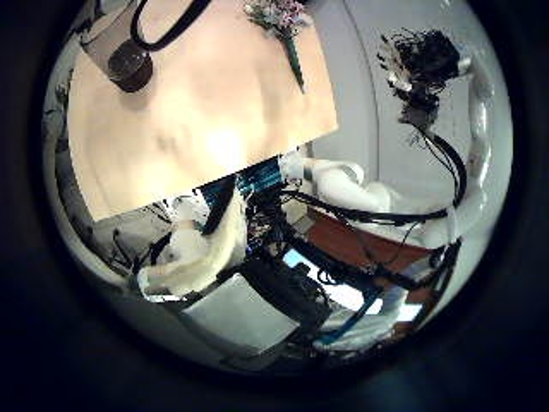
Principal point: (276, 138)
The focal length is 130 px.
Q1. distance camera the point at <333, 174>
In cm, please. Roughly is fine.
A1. 37 centimeters, roughly.

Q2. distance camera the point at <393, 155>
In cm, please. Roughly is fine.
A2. 84 centimeters, roughly.

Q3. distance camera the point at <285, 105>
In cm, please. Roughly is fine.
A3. 52 centimeters, roughly.

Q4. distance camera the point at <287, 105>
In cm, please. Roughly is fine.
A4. 52 centimeters, roughly.

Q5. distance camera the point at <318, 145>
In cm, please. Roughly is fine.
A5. 148 centimeters, roughly.

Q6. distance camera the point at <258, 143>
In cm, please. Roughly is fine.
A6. 45 centimeters, roughly.

